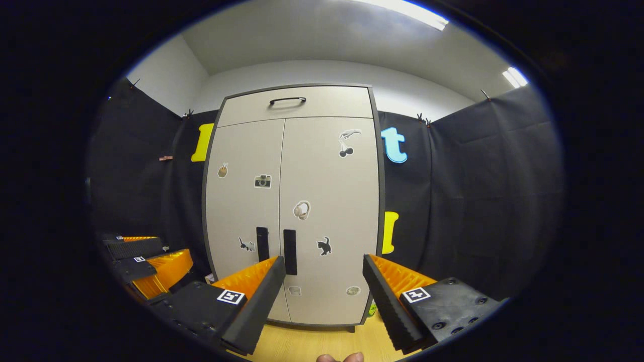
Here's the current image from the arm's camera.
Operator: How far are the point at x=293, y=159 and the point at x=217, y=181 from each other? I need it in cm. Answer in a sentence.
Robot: The distance separating the point at x=293, y=159 and the point at x=217, y=181 is roughly 26.6cm.
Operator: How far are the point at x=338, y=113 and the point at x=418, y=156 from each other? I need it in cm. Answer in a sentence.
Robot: The distance separating the point at x=338, y=113 and the point at x=418, y=156 is roughly 63.6cm.
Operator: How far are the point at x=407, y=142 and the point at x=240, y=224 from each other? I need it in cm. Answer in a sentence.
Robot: The distance separating the point at x=407, y=142 and the point at x=240, y=224 is roughly 95.9cm.
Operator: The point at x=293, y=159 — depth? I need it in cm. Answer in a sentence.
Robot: Looking through the camera, the point at x=293, y=159 is about 38.8cm away.
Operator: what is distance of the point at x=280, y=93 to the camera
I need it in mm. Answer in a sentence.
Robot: The depth of the point at x=280, y=93 is 390mm.
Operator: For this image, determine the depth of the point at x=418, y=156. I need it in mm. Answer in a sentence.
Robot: The z-distance from the camera to the point at x=418, y=156 is 742mm.
